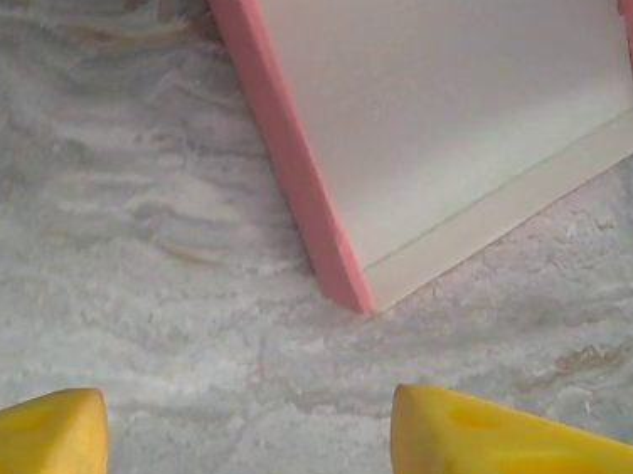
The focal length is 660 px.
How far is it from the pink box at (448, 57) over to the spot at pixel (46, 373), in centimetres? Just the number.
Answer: 19.9
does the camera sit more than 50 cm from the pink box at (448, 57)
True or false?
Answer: false
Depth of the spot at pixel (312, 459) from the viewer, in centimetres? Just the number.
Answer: 27.6
